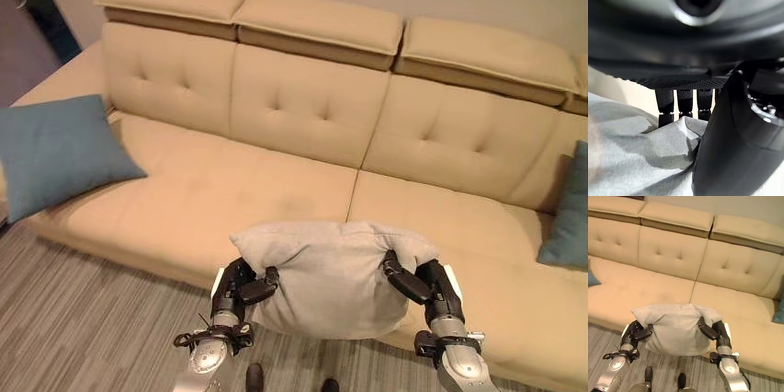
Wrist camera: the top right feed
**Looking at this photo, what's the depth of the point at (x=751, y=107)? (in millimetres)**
~60 mm.

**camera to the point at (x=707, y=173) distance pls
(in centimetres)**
~9.6 cm.

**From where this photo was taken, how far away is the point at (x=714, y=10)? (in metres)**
~0.046 m.

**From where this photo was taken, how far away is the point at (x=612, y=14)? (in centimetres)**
~4.9 cm.

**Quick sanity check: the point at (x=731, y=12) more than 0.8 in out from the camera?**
Yes.

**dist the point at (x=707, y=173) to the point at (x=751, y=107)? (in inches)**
~2.7 in.

